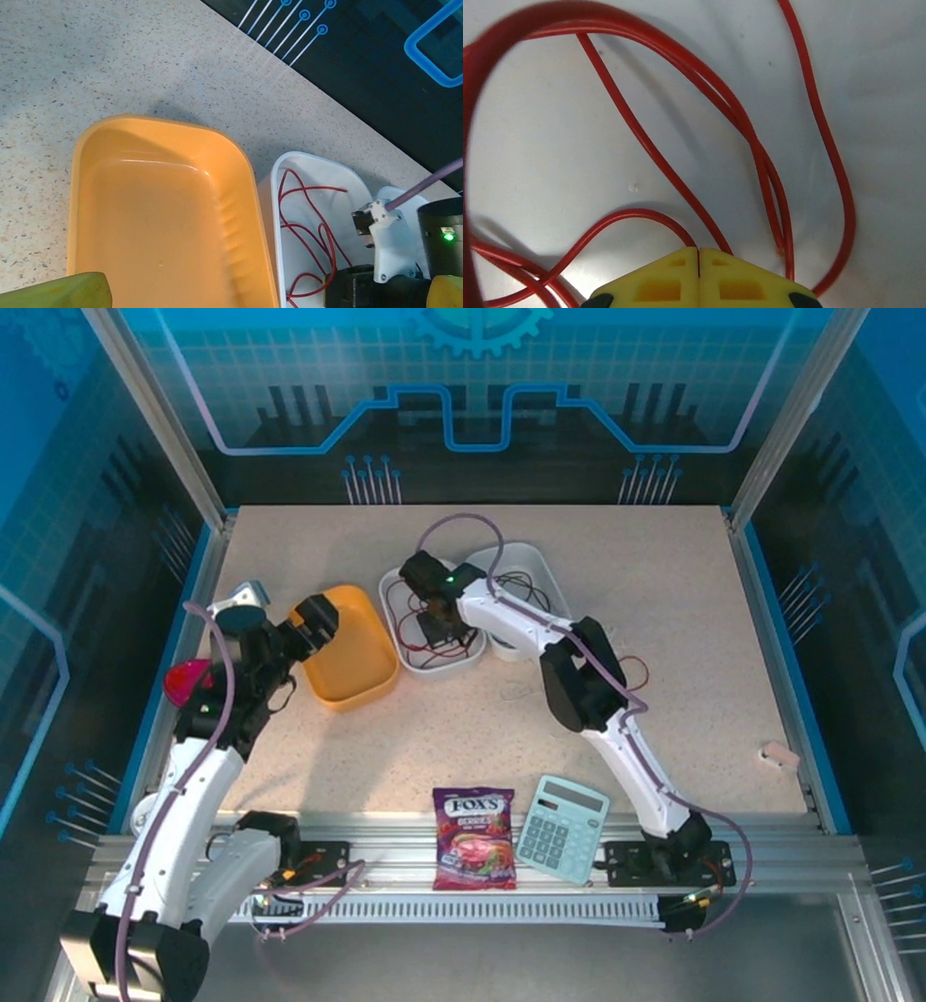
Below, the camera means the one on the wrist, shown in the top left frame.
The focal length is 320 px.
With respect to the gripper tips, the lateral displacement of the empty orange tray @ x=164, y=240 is 10.2 centimetres to the left.
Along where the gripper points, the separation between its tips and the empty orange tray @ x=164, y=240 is 18.2 centimetres.
